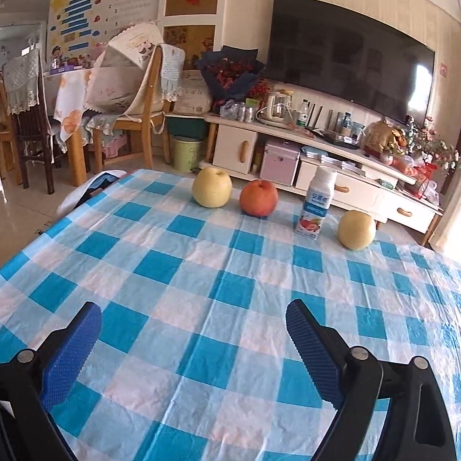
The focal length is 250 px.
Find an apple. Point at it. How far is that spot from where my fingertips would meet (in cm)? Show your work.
Where the fingertips would meet: pixel (198, 304), depth ~ 12.9 cm
Apple: pixel (213, 183), depth ~ 45.4 cm
Ahead = object depth - fingertip depth = 45.4 - 12.9 = 32.5 cm
Right of the fingertips ~ 3.1 cm
Down from the fingertips ~ -13.9 cm
Straight-line distance = sqrt(ahead**2 + right**2 + down**2) = sqrt(32.5**2 + 3.1**2 + (-13.9)**2) = 35.5 cm
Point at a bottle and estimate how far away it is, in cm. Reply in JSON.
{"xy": [321, 190], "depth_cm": 38.3}
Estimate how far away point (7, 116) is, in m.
1.12
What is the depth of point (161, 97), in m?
1.31
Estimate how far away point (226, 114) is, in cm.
135.1
